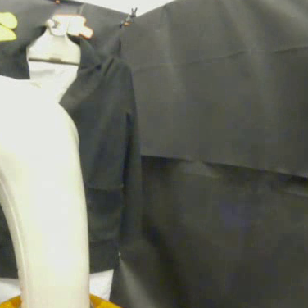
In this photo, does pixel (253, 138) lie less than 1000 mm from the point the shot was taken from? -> yes
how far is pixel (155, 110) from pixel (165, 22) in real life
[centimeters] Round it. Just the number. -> 36
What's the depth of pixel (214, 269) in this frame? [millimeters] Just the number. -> 577
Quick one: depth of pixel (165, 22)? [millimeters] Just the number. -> 793
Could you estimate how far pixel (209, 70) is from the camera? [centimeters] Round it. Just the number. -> 67
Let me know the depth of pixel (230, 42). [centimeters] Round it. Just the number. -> 62
